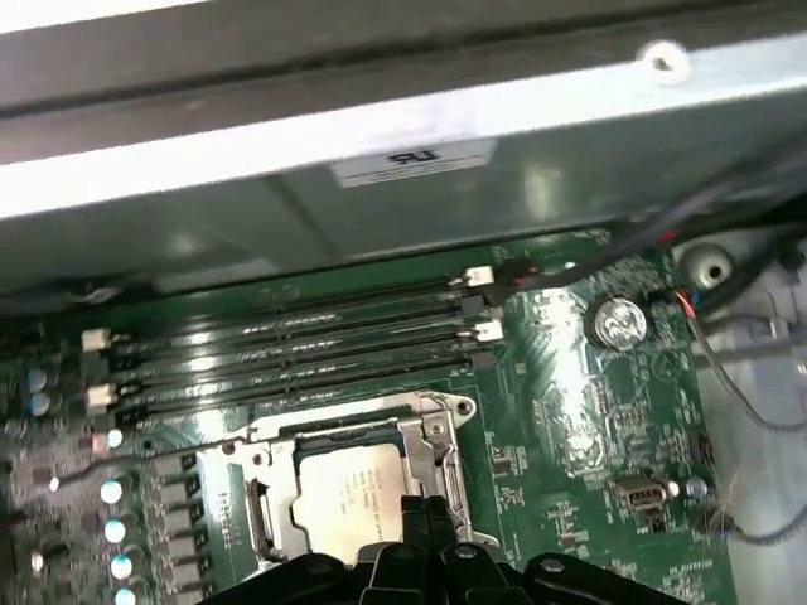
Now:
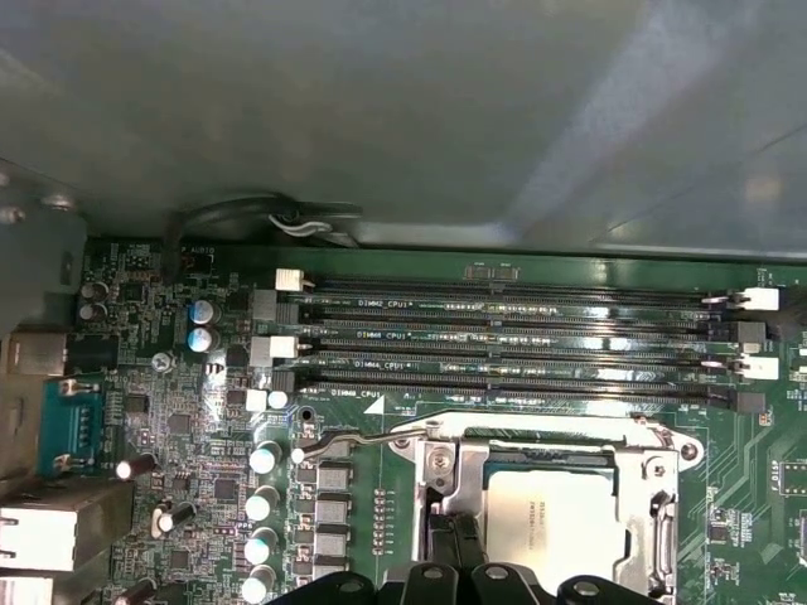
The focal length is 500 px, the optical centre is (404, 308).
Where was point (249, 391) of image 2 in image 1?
[94, 436]
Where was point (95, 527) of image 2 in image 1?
out of view
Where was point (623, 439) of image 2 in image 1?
[409, 409]
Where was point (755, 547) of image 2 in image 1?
[532, 472]
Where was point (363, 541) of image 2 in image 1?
[215, 538]
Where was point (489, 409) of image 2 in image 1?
[296, 407]
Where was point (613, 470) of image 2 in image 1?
[400, 436]
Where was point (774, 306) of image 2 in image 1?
[491, 280]
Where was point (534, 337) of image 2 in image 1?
[320, 341]
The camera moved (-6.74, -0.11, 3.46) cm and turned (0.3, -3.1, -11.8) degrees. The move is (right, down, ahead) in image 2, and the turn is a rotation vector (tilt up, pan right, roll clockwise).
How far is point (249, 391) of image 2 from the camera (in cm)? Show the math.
Same point in image 1: (94, 436)
Lens distortion: small
With the camera's turn undone = (94, 436) rotated by (-0.3, 3.1, 11.8) degrees = (111, 373)
Parallax in x = 111 - 249 = -138 px
Pixels from centre = 111 - 404 = -293 px
Depth = (focal length × move right - pixels from centre × move ahead) / parallax = (500 × (-6.74) - (-293) × 3.46) / (-138) = (-3370 - (-1013.78)) / (-138) = -2356.22 / (-138) = 17.1 cm
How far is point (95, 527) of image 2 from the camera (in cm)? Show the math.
Same point in image 1: out of view, so can't triangulate
Estimated depth ≈ 14.7 cm
